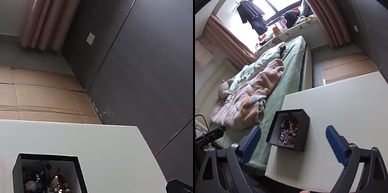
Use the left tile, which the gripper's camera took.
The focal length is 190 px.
The dark wall seen at (175, 48) and the spot at (21, 10) are 1.310 meters apart.
The pale desk seen at (114, 153) and the spot at (37, 61) are 1.347 meters apart.
The spot at (135, 39) and the spot at (122, 76) are 0.248 meters apart.
The spot at (97, 140) and the spot at (33, 158) are 0.213 meters apart.
Of the pale desk seen at (114, 153) and the spot at (21, 10), the more remote from the camera is the spot at (21, 10).
By my estimate, the dark wall seen at (175, 48) is 0.893 meters from the camera.
Looking through the camera, the spot at (122, 76) is about 1.193 meters away.
